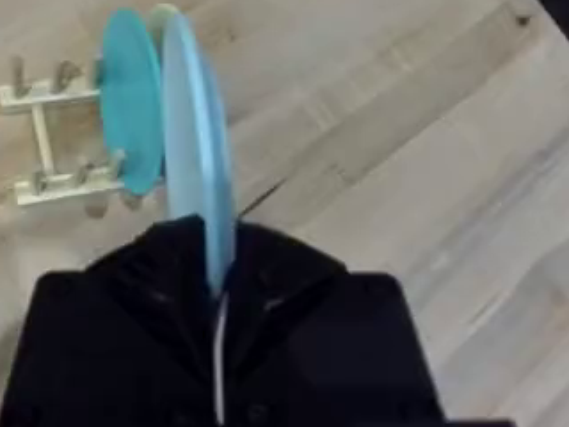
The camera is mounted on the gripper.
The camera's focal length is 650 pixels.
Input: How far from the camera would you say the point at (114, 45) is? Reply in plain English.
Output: The point at (114, 45) is at a depth of 39.8 cm.
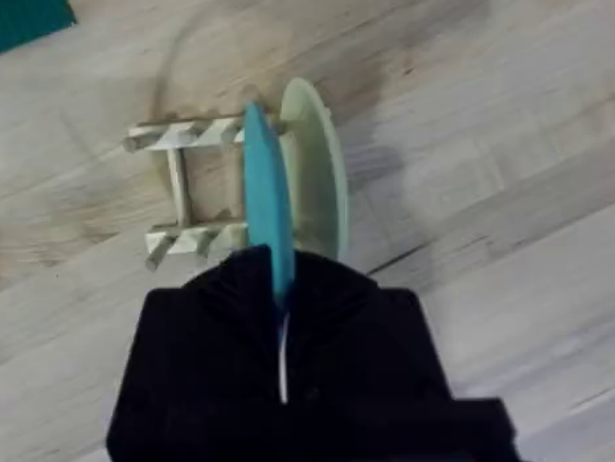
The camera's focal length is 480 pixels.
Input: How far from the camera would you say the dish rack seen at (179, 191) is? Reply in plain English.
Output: The dish rack seen at (179, 191) is at a depth of 31.0 cm.
